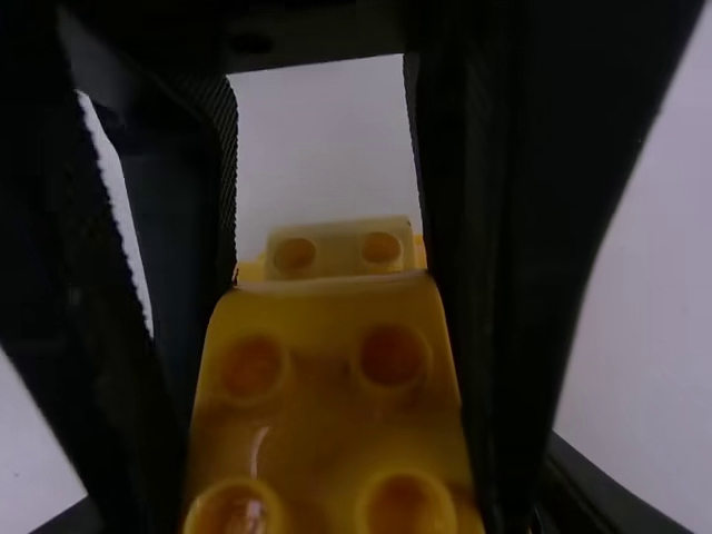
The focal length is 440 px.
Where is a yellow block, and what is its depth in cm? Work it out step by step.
Position in the image: (322, 433)
Edge pixels: (196, 402), (458, 402)
Apparent size = 458 - 196 = 262 px
Real size: about 3.5 cm
Distance from the camera = focal length * real size / apparent size = 440 * 3.5 / 262 = 5.9 cm
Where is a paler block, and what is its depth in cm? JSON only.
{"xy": [337, 247], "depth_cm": 8.4}
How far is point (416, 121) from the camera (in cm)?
7.5
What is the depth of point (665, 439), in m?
0.097
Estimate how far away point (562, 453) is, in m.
0.071
